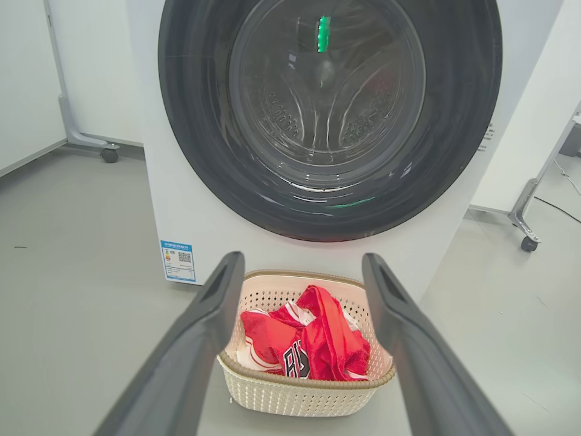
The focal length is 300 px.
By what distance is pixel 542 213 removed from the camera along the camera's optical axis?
147.8 centimetres

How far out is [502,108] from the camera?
0.441m

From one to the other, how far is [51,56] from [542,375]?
5.492ft

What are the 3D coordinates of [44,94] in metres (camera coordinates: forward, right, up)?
(1.015, -0.812, 0.408)

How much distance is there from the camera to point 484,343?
665mm

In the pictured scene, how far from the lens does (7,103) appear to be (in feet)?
2.929

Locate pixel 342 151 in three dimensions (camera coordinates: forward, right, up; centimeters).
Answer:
(53.3, 9.5, 11.9)

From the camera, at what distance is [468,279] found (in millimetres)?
878

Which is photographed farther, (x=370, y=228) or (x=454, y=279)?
(x=454, y=279)

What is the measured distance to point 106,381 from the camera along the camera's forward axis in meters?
0.470

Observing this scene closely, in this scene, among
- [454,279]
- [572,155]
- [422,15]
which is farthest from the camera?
[572,155]

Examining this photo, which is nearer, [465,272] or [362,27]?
[362,27]

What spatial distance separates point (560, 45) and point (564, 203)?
1.156 metres

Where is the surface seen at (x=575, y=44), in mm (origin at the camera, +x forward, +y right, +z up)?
(912, 951, 585)

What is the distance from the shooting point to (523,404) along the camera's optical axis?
0.538 metres

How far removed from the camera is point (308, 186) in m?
0.539

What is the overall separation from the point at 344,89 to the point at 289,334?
42.2 centimetres

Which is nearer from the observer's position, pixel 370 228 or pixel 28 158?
pixel 370 228

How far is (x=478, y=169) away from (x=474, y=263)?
61.1 cm

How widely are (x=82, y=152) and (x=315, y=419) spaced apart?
1.199 meters

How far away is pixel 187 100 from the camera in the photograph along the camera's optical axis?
0.487 meters

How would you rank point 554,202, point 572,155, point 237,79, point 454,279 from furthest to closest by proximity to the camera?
point 572,155 → point 554,202 → point 454,279 → point 237,79

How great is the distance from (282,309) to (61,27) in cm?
114.0
